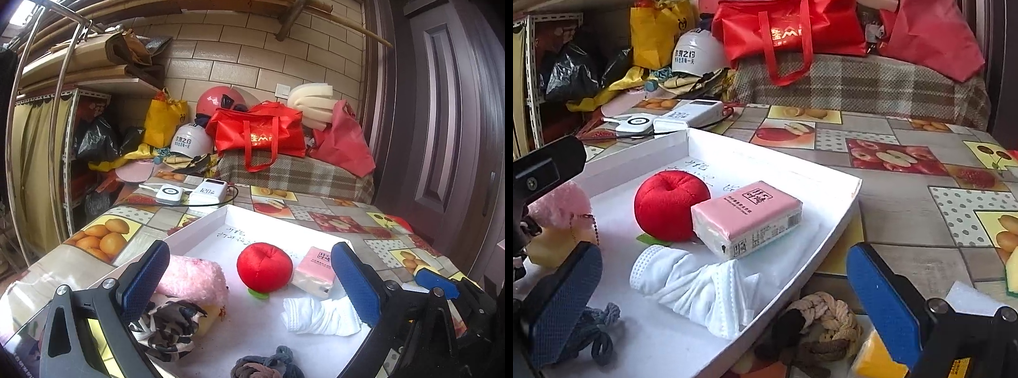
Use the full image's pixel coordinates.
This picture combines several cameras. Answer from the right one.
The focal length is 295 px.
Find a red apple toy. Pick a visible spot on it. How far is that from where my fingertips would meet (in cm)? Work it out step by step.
Where the fingertips would meet: pixel (725, 240), depth ≈ 12.9 cm
Red apple toy: pixel (672, 205), depth ≈ 23.3 cm
Ahead = object depth - fingertip depth = 23.3 - 12.9 = 10.4 cm
Right of the fingertips ≈ -4.3 cm
Down from the fingertips ≈ 0.1 cm
Total distance = √(ahead² + right² + down²) = √(10.4² + (-4.3)² + 0.1²) = 11.3 cm
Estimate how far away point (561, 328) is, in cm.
6.8
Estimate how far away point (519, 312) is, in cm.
6.1
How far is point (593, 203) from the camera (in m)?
0.30
